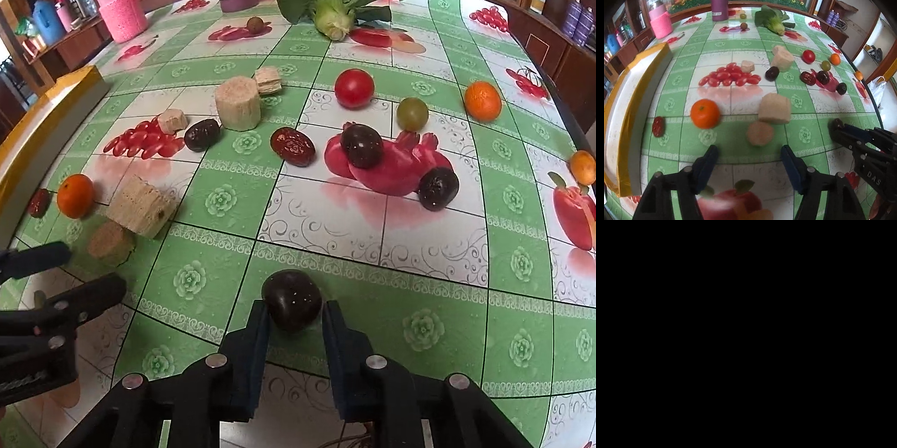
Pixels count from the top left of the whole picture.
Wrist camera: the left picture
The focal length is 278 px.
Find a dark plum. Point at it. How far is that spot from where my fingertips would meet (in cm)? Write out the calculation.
Where the fingertips would meet: pixel (294, 313), depth ≈ 12.9 cm
Dark plum: pixel (291, 299), depth ≈ 11.3 cm
Forward = object depth - fingertip depth = 11.3 - 12.9 = -1.6 cm
Right of the fingertips ≈ -0.1 cm
Down from the fingertips ≈ -1.1 cm
Total distance = √(forward² + right² + down²) = √((-1.6)² + (-0.1)² + (-1.1)²) = 1.9 cm
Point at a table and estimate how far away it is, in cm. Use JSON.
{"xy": [430, 324], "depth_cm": 12.2}
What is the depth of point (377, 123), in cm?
18.4
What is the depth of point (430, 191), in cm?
13.9
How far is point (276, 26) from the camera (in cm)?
28.3
